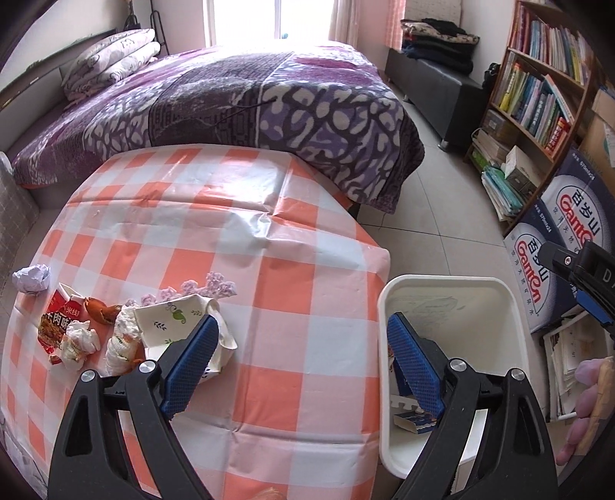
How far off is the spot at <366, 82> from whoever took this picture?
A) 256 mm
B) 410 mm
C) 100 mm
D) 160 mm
B) 410 mm
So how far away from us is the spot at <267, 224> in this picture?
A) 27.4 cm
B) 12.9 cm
A) 27.4 cm
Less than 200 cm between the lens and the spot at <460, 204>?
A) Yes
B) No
A) Yes
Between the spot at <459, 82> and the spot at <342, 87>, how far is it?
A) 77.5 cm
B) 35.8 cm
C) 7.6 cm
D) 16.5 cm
A) 77.5 cm
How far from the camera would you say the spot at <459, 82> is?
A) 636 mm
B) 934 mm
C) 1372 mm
A) 636 mm
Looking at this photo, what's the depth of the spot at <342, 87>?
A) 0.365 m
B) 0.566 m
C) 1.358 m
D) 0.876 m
A) 0.365 m
